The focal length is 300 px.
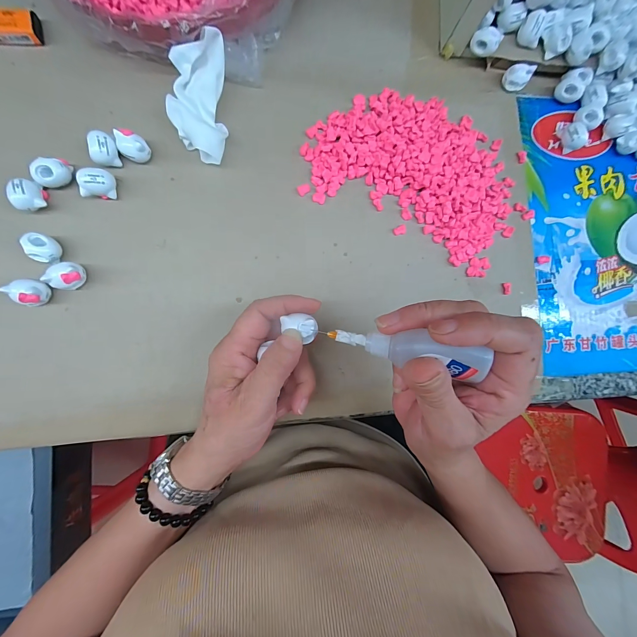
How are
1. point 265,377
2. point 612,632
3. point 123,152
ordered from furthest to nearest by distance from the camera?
point 612,632, point 123,152, point 265,377

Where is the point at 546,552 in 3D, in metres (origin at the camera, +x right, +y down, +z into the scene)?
(0.213, 0.218, 0.277)

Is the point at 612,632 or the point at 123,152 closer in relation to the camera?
the point at 123,152

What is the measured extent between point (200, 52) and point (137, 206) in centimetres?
13.3

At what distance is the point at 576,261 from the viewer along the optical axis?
0.311 meters

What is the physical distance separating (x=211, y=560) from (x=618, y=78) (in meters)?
0.565

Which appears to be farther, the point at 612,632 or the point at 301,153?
the point at 612,632

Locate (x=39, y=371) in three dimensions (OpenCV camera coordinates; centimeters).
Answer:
(-22.8, 4.3, 24.2)

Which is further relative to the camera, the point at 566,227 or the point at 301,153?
the point at 566,227

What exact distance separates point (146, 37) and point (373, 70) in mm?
203

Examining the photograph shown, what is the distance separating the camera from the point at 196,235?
10.41 inches

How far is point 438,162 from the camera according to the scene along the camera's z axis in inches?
10.90

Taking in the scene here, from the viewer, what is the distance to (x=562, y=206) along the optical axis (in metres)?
0.312

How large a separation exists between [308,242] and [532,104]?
28.5cm

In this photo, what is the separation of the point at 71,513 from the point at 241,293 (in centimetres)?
43.8

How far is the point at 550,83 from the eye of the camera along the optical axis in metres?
0.318

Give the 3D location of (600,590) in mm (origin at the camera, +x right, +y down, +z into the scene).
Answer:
(1128, 1088, 1186)

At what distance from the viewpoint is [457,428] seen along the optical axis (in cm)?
15.9

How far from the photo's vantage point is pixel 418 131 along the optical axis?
0.280 metres

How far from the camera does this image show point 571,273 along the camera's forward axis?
309 millimetres

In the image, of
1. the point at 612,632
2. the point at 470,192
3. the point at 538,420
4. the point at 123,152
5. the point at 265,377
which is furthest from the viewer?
the point at 612,632

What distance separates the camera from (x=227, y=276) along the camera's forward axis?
26.7 cm

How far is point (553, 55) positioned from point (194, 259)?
40.0 centimetres
